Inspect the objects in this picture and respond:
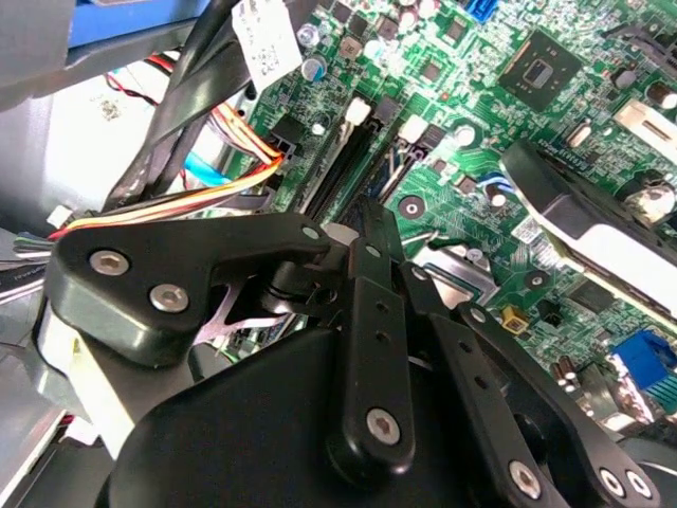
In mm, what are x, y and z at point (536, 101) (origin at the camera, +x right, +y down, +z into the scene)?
(77, -58, 160)

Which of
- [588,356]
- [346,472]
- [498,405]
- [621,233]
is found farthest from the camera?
[588,356]

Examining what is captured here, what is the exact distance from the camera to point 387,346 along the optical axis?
8.4cm

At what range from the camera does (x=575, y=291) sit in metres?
0.208

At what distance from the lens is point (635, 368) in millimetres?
214

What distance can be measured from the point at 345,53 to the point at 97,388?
0.447ft

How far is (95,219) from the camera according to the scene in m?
0.145

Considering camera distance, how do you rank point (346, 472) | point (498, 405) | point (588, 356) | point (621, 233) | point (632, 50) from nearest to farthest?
1. point (346, 472)
2. point (498, 405)
3. point (621, 233)
4. point (632, 50)
5. point (588, 356)

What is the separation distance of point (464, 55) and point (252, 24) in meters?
0.093

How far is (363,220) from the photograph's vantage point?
0.497 ft

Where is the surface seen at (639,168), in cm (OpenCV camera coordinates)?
(12.5, -3.4, 17.1)

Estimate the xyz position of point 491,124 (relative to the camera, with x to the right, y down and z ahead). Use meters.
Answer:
(0.062, -0.050, 0.167)

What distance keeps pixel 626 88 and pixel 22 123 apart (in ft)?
0.873

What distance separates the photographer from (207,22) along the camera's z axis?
0.100 metres

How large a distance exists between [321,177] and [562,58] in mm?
101

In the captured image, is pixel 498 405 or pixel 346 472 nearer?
pixel 346 472

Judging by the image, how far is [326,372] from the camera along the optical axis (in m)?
0.080

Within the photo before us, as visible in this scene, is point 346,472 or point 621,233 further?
point 621,233

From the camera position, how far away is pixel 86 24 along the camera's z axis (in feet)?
0.230

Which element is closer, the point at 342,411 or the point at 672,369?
the point at 342,411

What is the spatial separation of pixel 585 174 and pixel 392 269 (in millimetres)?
103

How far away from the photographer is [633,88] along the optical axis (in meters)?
0.153

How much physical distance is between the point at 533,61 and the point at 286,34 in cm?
10.7
